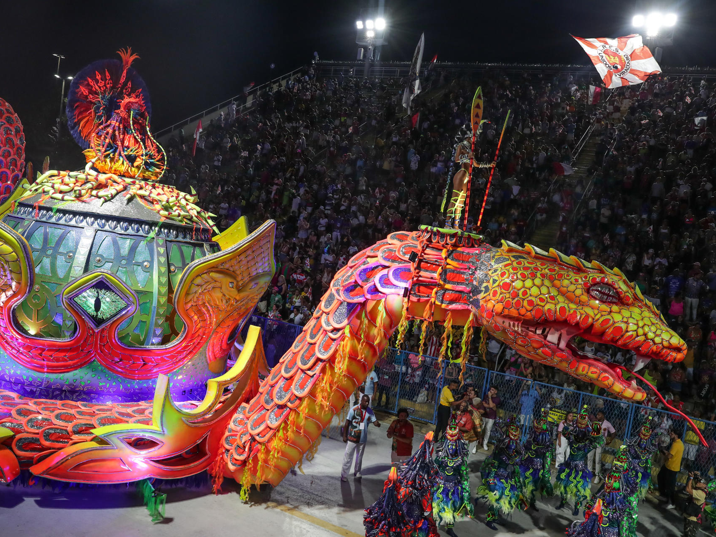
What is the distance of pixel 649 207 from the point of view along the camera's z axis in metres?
12.9

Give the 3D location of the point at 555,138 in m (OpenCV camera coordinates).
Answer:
(4.98, -3.29, 15.90)

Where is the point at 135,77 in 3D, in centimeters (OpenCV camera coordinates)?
(-244, -210, 704)

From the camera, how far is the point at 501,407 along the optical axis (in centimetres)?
1070

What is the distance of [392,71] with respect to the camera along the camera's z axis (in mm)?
22882

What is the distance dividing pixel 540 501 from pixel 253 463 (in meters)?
4.02

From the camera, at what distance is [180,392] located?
648cm

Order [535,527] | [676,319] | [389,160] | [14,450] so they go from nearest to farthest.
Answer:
[14,450], [535,527], [676,319], [389,160]

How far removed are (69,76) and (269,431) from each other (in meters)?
10.7

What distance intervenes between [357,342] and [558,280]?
188cm

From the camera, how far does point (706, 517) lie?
314 inches

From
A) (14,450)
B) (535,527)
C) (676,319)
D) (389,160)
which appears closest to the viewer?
(14,450)

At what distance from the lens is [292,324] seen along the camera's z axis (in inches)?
478

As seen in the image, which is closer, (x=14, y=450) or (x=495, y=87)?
(x=14, y=450)

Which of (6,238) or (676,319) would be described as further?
(676,319)

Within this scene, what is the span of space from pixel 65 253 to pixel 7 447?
181 cm

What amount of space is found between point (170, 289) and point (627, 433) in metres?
7.20

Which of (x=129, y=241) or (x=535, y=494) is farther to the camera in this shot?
(x=535, y=494)

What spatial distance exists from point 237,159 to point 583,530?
587 inches

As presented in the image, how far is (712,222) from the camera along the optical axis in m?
11.9

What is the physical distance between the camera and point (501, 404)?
35.0ft

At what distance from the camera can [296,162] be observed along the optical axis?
1727 centimetres

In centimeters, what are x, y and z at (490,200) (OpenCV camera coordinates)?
(301, -154, 1438)
